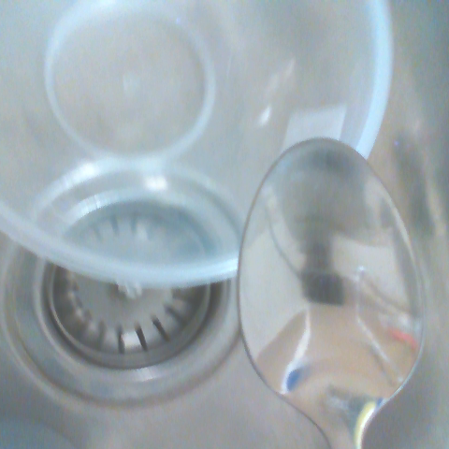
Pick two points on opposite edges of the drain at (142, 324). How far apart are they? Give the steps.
Physical size ≈ 6.9 cm
Edge pixels: (50, 313), (198, 331)
Apparent size = √((198 - 50)² + (331 - 313)²) = 149 px
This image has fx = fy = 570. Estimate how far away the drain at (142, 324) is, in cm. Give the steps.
Distance = focal length · physical size / apparent size = 570 · 6.9 / 149 = 26.4 cm
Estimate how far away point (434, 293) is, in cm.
29.3
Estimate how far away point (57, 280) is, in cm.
25.5
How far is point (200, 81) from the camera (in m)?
0.267
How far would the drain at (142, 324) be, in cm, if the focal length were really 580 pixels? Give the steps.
Distance = focal length · physical size / apparent size = 580 · 6.9 / 149 = 26.9 cm
